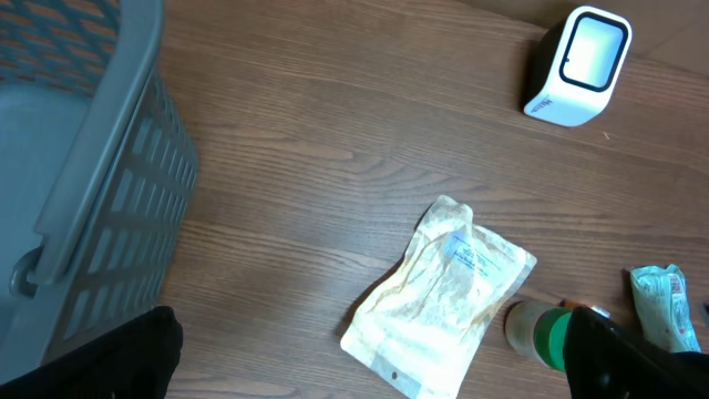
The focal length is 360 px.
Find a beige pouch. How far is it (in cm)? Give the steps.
Position in the image: (422, 319)
Edges: (396, 272), (483, 334)
Size in pixels = √((483 - 396)² + (334 - 272)²) = 107 px
Actual size ≈ 12.3 cm
Depth = focal length · actual size / size in pixels = 360 · 12.3 / 107 = 41.4 cm
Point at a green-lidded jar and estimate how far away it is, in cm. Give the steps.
Position in the image: (527, 331)
Edges: (533, 357), (539, 303)
Size in pixels = √((539 - 533)² + (357 - 303)²) = 54 px
Actual size ≈ 6.2 cm
Depth = focal length · actual size / size in pixels = 360 · 6.2 / 54 = 41.3 cm
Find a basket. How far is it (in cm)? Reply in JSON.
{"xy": [100, 155], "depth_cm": 15.7}
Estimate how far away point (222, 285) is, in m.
0.412
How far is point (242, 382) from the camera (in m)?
0.401
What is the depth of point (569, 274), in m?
0.477
